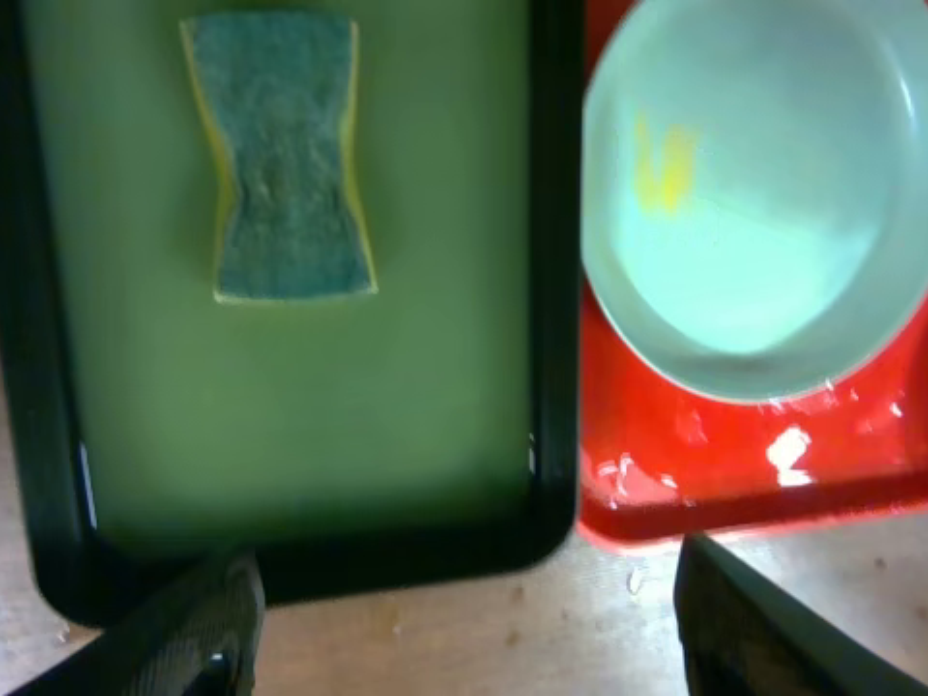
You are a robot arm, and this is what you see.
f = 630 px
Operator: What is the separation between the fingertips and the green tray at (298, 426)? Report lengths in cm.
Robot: 16.6 cm.
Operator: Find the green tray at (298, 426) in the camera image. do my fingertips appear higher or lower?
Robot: Lower.
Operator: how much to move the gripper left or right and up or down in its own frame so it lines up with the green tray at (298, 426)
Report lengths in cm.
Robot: Left by 6.8 cm, then down by 6.3 cm.
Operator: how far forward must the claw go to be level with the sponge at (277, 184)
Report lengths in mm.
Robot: 139 mm.
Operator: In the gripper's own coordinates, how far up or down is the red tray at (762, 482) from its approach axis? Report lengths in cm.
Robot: Down by 12.2 cm.
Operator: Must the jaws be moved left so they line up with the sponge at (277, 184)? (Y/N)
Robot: Y.
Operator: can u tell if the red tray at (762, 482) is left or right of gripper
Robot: Right.
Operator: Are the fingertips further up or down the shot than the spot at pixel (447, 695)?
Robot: Up.
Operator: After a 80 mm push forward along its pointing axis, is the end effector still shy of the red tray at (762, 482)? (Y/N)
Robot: Y.
